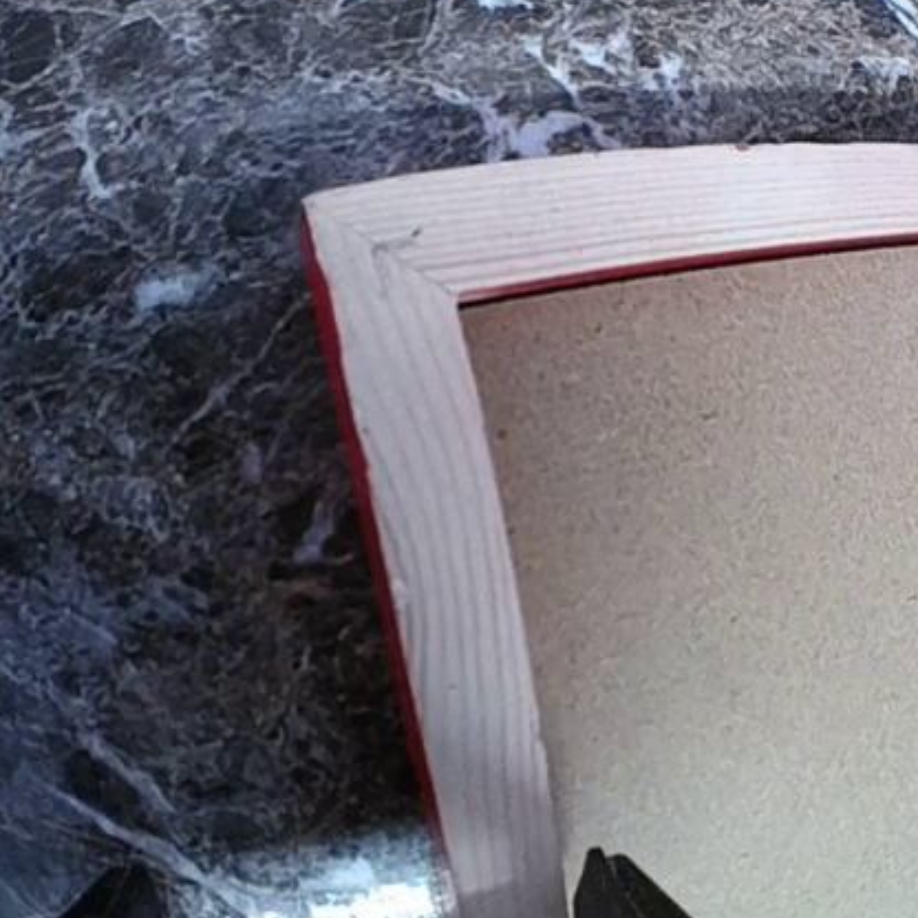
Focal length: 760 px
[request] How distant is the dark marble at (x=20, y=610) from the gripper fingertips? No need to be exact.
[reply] 0.06 m
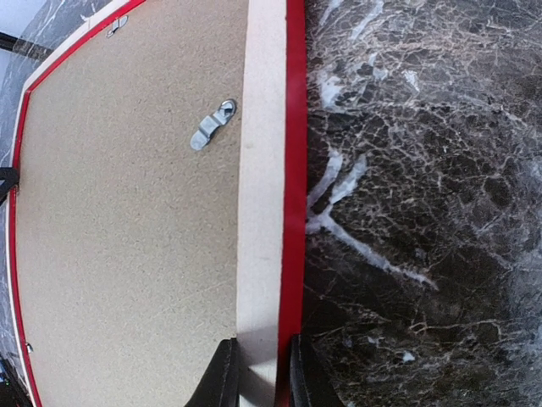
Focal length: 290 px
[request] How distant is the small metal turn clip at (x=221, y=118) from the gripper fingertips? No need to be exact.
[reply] 0.09 m
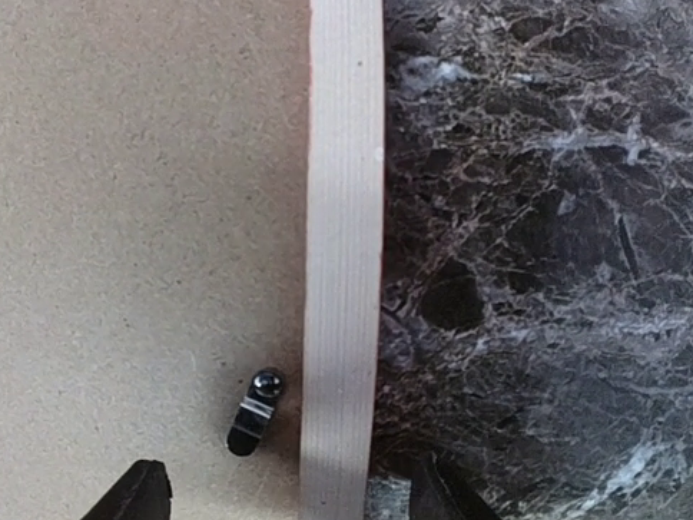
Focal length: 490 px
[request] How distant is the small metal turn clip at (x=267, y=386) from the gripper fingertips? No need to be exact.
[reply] 0.03 m
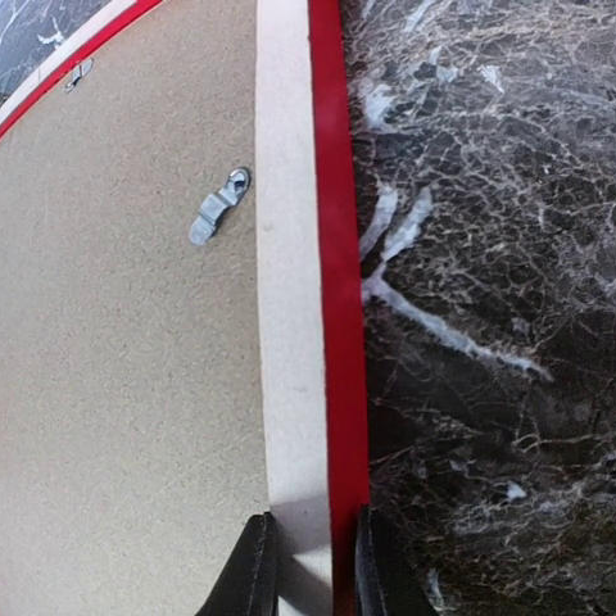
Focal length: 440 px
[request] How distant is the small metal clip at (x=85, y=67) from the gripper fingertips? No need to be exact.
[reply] 0.21 m
